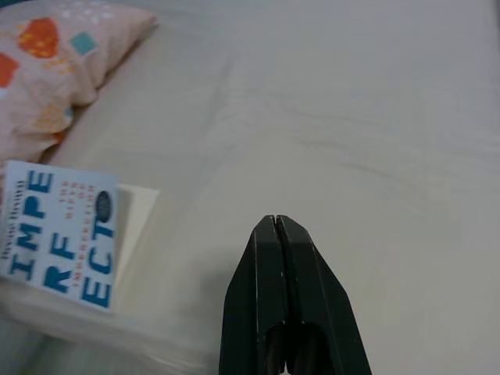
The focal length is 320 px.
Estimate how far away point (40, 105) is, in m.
0.48
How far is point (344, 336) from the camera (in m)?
0.06
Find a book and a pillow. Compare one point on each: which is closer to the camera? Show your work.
Book: pixel (59, 211), depth ≈ 37.0 cm
Pillow: pixel (58, 54), depth ≈ 50.7 cm
Depths: 37.0 < 50.7
Closer: book
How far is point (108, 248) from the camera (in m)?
0.34
